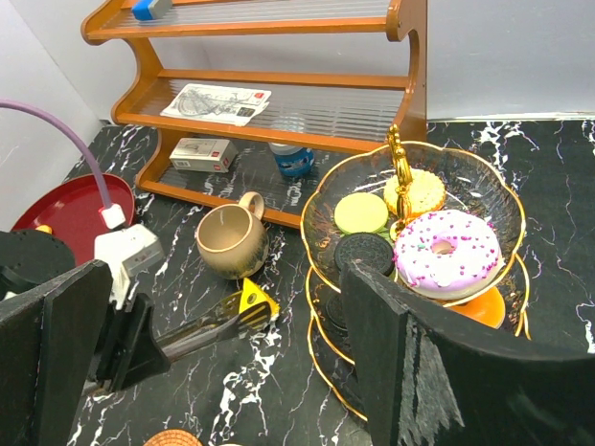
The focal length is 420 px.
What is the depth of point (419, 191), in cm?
34.1
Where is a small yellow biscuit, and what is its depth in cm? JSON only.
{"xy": [427, 191], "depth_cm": 33.8}
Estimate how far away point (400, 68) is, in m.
0.67
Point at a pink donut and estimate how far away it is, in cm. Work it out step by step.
Location: (447, 245)
Edges: (441, 210), (454, 298)
Size in the image = √((454 - 441)² + (298 - 210)²) = 89 px
True size ≈ 6.4 cm
Depth = focal length × true size / size in the image = 420 × 6.4 / 89 = 30.2 cm
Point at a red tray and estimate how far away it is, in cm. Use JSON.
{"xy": [64, 211], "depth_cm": 87.5}
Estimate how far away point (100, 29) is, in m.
0.64
